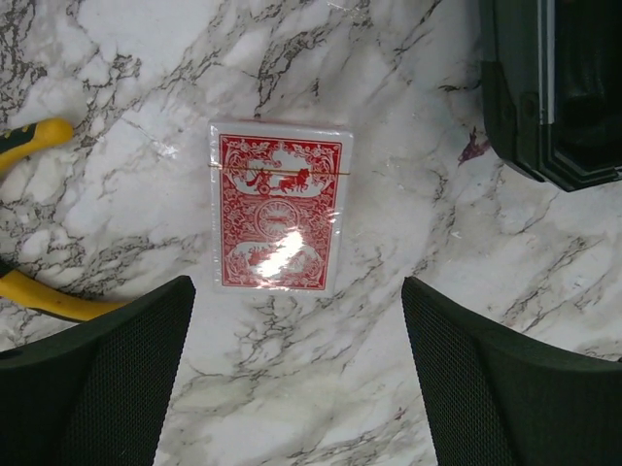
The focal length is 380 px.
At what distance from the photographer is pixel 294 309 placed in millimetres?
235

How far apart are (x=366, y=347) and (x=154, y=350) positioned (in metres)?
0.17

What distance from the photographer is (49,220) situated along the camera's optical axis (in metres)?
0.20

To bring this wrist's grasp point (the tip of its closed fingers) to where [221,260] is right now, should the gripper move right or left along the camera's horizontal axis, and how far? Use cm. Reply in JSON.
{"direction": "left", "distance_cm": 4.1}

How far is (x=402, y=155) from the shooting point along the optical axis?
19.5 cm

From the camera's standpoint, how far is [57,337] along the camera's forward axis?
0.09m

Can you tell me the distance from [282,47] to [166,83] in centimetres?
5.5

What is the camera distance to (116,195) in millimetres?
195

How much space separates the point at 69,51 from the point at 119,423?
0.16 metres

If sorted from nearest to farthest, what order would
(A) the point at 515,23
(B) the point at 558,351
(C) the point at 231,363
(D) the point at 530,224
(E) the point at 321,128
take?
(B) the point at 558,351
(A) the point at 515,23
(E) the point at 321,128
(D) the point at 530,224
(C) the point at 231,363

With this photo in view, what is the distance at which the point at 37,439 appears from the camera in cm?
6.6

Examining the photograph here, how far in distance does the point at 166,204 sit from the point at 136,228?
23mm

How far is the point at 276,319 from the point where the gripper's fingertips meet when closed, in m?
0.10

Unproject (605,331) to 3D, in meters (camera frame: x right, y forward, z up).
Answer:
(0.202, 0.261, -0.065)

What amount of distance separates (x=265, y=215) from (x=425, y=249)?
97 millimetres

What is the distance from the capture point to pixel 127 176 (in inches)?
7.51

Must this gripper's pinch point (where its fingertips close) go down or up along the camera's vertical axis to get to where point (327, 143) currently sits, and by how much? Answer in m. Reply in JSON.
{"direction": "up", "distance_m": 0.061}

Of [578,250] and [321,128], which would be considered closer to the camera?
[321,128]

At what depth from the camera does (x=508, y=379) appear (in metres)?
0.07

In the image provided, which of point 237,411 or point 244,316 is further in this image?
point 237,411

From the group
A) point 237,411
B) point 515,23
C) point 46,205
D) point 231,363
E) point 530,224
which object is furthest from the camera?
point 237,411

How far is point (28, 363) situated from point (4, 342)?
0.22 metres

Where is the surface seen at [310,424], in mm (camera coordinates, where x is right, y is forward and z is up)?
(-3, 285, -141)

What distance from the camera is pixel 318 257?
0.20 metres

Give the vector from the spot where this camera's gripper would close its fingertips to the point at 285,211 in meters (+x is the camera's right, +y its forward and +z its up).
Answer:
(-0.007, 0.036, 0.032)

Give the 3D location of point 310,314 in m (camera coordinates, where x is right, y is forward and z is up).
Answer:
(-0.002, 0.237, -0.048)

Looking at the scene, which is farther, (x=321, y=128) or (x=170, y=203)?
(x=170, y=203)
